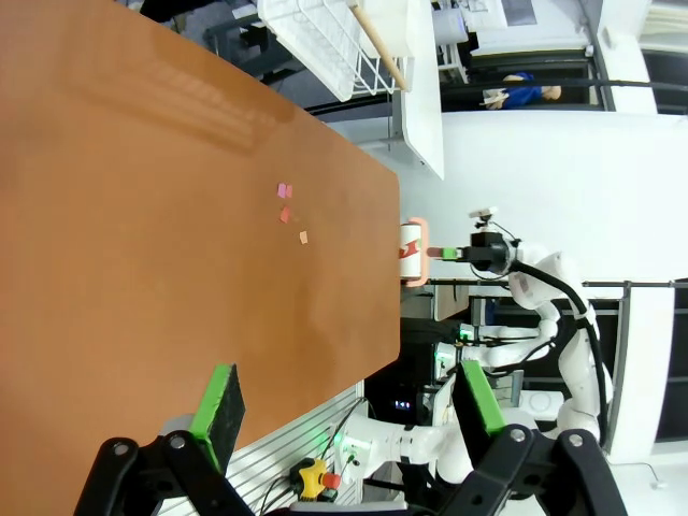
1. Estimate the camera's range to the spot at (111, 215). Give it in cm. Roughly is fine. Spell it out.
Thirty-five centimetres
2. how far away is the spot at (34, 410) from the spot at (184, 99)
Give it in cm. Roughly is fine. Spell it out.
Forty centimetres
3. How far is the spot at (221, 168) from where the picture was taken? Give it in cm. Roughly is fine. Spell it out.
Fifty-one centimetres
4. Checking: how far is the spot at (74, 312) from my camera right now? Give it in cm. Roughly is fine. Spell it out.
Thirty-one centimetres
